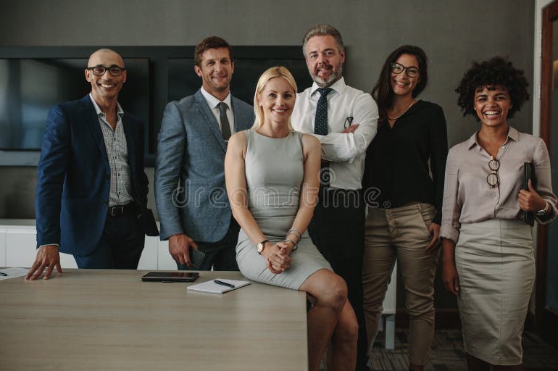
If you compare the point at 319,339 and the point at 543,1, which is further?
the point at 543,1

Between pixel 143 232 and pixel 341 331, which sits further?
pixel 143 232

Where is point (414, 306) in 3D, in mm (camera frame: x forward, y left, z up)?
(2198, -650, -577)

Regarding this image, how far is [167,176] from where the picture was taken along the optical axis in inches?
81.7

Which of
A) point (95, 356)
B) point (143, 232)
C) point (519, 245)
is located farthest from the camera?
point (143, 232)

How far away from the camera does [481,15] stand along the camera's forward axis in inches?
136

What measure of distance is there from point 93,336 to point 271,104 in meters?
1.08

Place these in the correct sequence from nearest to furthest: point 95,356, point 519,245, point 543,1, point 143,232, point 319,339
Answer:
1. point 95,356
2. point 319,339
3. point 519,245
4. point 143,232
5. point 543,1

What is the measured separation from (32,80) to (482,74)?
3.24 metres

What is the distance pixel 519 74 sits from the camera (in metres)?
1.94

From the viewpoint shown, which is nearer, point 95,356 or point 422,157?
point 95,356

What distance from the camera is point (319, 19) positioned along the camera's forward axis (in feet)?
11.6

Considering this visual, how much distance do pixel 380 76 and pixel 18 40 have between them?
118 inches

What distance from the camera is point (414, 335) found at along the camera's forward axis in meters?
2.23

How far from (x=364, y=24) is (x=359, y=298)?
7.51 ft

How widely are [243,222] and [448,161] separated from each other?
1.00 m

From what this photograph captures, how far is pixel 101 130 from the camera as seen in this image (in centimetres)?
209

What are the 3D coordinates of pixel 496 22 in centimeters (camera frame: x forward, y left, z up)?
(346, -163, 123)

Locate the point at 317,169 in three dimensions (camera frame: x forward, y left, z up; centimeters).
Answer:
(184, -15, 7)

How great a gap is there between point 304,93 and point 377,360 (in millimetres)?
1774

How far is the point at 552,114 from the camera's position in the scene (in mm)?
3188

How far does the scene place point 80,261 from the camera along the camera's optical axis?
2.06 m

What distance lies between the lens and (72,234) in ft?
6.62
